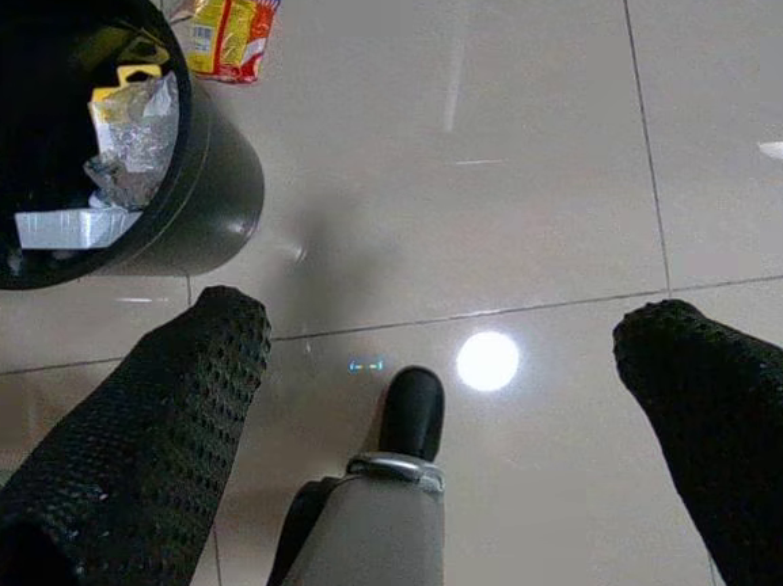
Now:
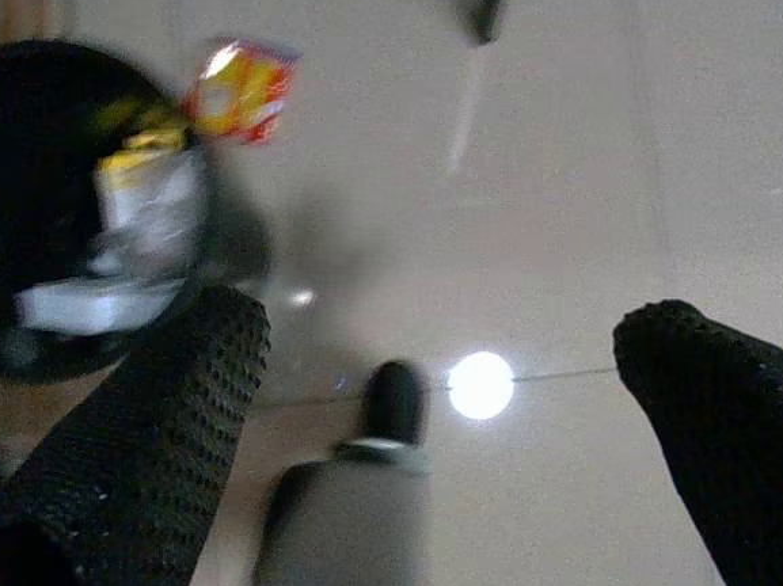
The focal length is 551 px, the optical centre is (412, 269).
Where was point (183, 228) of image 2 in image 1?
[170, 145]
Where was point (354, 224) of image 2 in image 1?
[343, 160]
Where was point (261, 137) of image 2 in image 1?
[247, 77]
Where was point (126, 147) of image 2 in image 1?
[116, 77]
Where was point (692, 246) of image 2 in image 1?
[679, 175]
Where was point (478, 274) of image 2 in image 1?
[467, 207]
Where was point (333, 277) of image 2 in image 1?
[323, 212]
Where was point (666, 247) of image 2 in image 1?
[654, 177]
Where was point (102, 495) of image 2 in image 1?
on the gripper
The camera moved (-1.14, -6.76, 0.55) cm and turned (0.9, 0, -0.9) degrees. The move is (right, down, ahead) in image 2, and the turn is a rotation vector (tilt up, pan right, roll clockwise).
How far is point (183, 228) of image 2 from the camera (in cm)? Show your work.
In image 1: (170, 145)
Lens distortion: small
With the camera's turn undone = (170, 145) rotated by (-0.9, 0, 0.9) degrees = (173, 150)
Parallax in y = 150 - 228 = -78 px
Pixels from centre = 150 - 269 = -119 px
Depth = (focal length * move down - pixels from centre * move ahead) / parallax = (551 * (-6.76) - (-119) * 0.55) / (-78) = (-3724.76 - (-65.45)) / (-78) = -3659.31 / (-78) = 46.9 cm
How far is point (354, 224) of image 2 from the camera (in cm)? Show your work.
In image 1: (343, 160)
Lens distortion: small
With the camera's turn undone = (343, 160) rotated by (-0.9, 0, 0.9) degrees = (345, 168)
Parallax in y = 168 - 224 = -56 px
Pixels from centre = 168 - 269 = -101 px
Depth = (focal length * move down - pixels from centre * move ahead) / parallax = (551 * (-6.76) - (-101) * 0.55) / (-56) = (-3724.76 - (-55.55)) / (-56) = -3669.21 / (-56) = 65.5 cm
